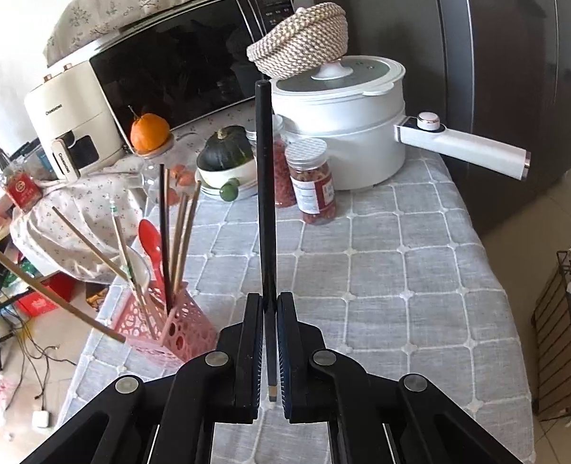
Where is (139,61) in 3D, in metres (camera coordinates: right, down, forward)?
(-0.295, -0.349, 0.470)

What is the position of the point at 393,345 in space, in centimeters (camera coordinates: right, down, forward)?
(11.7, 12.2, 28.4)

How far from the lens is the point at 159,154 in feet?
1.709

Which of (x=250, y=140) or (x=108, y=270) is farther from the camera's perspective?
(x=108, y=270)

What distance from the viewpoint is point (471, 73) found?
1.196 feet

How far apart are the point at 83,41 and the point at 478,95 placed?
0.729 m

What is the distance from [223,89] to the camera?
0.579 m

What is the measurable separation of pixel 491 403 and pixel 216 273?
396mm

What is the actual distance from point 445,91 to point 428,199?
232 mm

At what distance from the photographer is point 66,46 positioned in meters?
0.351

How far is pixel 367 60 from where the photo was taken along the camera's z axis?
440 millimetres

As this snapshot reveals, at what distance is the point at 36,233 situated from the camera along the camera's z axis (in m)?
0.597

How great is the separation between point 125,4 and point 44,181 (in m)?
0.551

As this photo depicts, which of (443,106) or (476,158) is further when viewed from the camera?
(443,106)

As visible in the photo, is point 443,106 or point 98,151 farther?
point 98,151

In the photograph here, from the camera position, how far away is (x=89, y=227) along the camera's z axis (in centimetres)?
63.9

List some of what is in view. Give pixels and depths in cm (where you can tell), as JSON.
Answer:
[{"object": "black chopstick", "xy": [263, 186]}, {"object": "microwave", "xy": [184, 64], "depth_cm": 51.2}, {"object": "red spoon", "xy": [151, 237], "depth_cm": 27.0}, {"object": "grey quilted tablecloth", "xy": [387, 273], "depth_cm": 35.2}, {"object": "green squash", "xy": [228, 158], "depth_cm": 50.0}, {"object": "long handle", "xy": [475, 149], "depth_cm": 32.5}]

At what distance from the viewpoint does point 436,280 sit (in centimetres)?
32.3
